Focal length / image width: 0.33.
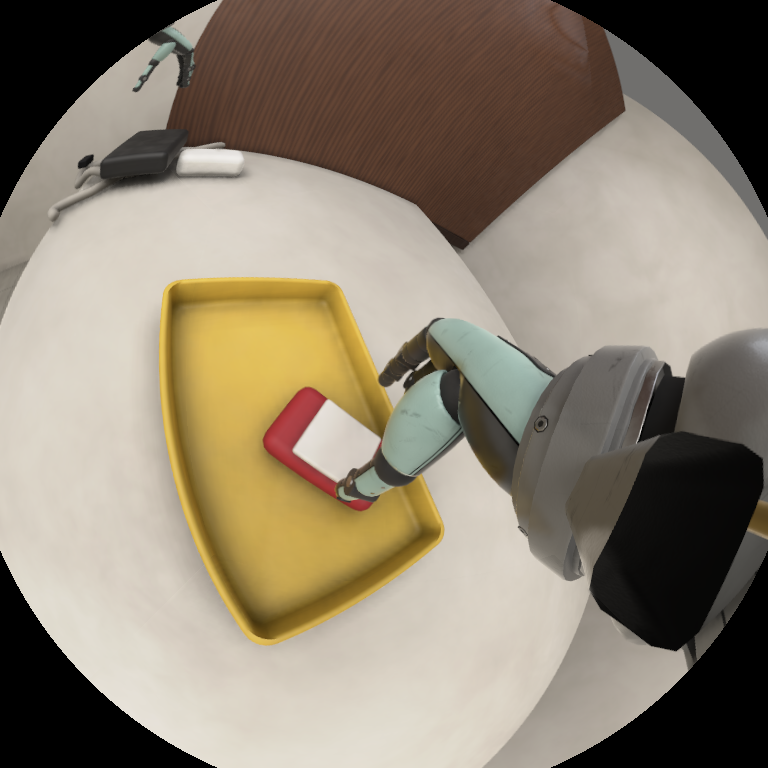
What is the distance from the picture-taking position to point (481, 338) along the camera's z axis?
92 millimetres

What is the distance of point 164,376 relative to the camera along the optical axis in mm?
148

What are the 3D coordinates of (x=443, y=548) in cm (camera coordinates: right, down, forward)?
(7.6, 21.1, 27.0)

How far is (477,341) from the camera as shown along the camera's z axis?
0.298ft

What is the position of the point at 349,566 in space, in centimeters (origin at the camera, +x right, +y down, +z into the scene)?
(-3.3, 17.4, 19.6)

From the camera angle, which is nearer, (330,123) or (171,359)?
(171,359)

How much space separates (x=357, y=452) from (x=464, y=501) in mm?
206

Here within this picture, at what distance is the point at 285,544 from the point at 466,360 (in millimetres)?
208

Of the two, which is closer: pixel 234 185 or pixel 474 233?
pixel 234 185

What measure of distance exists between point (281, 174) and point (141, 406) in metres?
0.661

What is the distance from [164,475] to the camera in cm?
14.9

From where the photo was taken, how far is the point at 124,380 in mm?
152

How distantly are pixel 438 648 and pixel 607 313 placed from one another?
1.425m

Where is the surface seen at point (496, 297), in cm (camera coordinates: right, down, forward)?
(67.1, -51.6, 134.4)

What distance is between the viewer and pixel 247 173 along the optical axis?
397mm

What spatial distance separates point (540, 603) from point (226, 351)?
2.300 ft

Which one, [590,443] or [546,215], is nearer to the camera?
[590,443]

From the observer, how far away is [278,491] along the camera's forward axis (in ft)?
0.647

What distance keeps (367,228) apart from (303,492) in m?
0.586

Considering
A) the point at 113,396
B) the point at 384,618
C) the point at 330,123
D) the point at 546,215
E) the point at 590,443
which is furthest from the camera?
the point at 546,215

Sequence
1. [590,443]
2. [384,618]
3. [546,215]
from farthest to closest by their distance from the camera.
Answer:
1. [546,215]
2. [384,618]
3. [590,443]

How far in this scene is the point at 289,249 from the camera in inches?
14.00

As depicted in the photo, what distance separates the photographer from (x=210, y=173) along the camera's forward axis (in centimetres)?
31.6
